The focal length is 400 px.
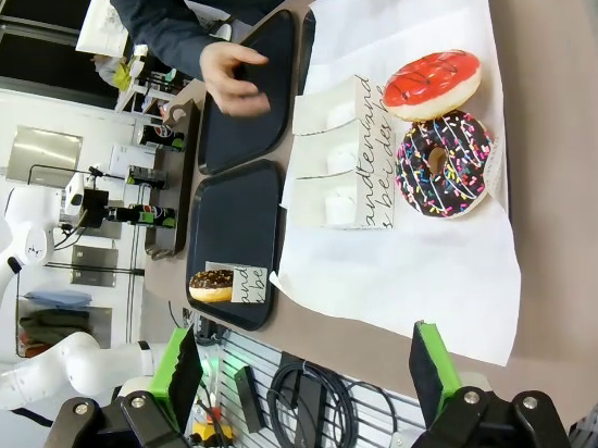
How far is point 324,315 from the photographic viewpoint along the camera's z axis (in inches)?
18.47

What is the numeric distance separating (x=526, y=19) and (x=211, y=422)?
1.041 metres

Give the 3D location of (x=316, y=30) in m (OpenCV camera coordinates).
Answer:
(0.026, -0.269, 0.509)

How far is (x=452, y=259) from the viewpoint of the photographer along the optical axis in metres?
0.324

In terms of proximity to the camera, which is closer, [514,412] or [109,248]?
[514,412]

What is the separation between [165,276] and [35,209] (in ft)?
1.200

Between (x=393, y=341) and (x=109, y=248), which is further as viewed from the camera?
(x=109, y=248)

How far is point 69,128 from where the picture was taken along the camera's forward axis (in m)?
2.989

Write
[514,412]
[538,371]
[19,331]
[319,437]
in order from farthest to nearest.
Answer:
[19,331] > [319,437] > [538,371] > [514,412]

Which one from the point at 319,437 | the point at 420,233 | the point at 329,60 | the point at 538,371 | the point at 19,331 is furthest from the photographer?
the point at 19,331

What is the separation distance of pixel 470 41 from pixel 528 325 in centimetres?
25.3

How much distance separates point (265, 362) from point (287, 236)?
16.03 inches

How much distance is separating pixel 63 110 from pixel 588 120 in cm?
366.5

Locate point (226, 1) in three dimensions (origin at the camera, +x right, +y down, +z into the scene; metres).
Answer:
(-0.136, -0.427, 0.671)

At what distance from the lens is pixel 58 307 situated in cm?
282.6

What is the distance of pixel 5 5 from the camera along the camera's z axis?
259.1 centimetres

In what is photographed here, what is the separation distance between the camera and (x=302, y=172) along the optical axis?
1.574ft

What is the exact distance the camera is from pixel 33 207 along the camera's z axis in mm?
715

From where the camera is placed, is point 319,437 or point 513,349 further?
point 319,437

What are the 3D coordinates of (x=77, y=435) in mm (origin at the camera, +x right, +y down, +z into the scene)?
(-51, 49, 72)

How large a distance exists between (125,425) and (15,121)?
12.099 feet

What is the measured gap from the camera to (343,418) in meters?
0.609

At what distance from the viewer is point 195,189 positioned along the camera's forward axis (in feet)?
2.749
